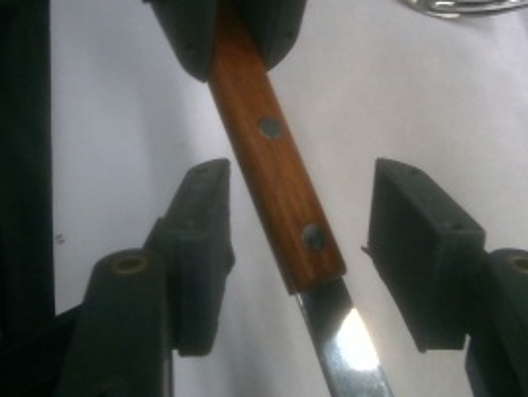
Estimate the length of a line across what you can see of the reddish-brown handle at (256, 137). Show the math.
True size ≈ 1.3 cm
Edge pixels: (235, 146), (287, 125)
Size in the image = √((287 − 235)² + (146 − 125)²) = 56 px
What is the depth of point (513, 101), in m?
0.20
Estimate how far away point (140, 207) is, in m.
0.15
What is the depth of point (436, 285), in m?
0.07
